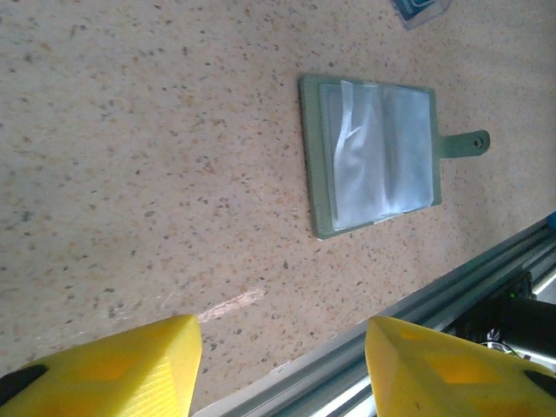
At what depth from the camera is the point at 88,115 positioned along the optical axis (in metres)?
0.143

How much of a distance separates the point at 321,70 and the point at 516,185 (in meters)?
0.365

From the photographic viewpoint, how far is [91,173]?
0.145 meters

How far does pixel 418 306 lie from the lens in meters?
0.320

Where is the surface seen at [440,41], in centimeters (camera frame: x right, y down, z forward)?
(15.3, -15.6, 31.4)

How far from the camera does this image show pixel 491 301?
0.390 metres

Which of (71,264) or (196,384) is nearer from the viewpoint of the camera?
(71,264)

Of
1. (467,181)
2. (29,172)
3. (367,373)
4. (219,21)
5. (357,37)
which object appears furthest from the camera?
(467,181)

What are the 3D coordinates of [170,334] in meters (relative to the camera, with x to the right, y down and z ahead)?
(-0.024, 0.029, 0.077)

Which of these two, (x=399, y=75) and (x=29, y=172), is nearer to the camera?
(x=29, y=172)

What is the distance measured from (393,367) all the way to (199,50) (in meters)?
0.166

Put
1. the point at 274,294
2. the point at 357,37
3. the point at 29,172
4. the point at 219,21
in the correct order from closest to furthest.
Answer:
the point at 29,172 → the point at 219,21 → the point at 274,294 → the point at 357,37

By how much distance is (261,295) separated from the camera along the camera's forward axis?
0.663 feet

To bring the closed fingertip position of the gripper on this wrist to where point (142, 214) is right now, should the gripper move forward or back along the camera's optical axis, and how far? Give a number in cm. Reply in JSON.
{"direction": "forward", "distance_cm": 6.5}

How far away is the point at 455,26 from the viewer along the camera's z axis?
0.330 metres

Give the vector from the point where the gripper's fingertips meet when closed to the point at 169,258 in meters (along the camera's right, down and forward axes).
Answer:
(-0.055, -0.009, 0.074)

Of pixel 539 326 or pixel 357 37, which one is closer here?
pixel 357 37

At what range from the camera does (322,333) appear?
0.766 ft

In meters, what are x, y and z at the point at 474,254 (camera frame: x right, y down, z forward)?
(0.220, 0.052, 0.374)

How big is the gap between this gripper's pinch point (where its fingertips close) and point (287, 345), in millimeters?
133

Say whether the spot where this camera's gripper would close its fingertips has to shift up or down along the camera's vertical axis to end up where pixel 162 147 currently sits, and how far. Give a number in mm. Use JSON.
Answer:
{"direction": "up", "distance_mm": 64}

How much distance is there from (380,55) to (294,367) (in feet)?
0.784

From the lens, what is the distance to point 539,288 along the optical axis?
0.515 metres

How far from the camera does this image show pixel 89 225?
0.477 ft

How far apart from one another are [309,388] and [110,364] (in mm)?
202

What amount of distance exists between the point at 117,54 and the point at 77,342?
12.7 cm

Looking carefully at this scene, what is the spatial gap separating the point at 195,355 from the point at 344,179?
16.4 centimetres
